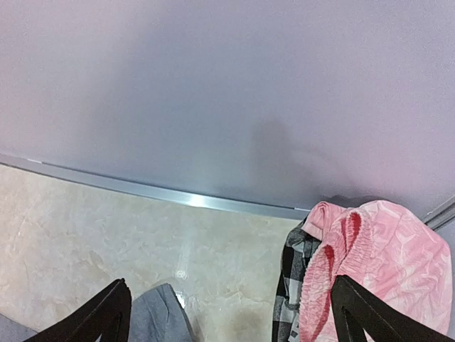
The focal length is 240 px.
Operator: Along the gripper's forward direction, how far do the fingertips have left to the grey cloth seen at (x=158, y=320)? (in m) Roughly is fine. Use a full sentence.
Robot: The forward offset of the grey cloth seen at (x=158, y=320) from the gripper's fingertips along the gripper's pointing direction is 0.09 meters.
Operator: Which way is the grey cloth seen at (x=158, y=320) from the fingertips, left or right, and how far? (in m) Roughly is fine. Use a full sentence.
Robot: The side offset from the fingertips to the grey cloth seen at (x=158, y=320) works out to 0.09 meters to the left.
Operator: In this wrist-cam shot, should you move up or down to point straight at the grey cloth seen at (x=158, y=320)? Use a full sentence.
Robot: Aiming the end effector at the grey cloth seen at (x=158, y=320) requires, in the camera image, a move down.
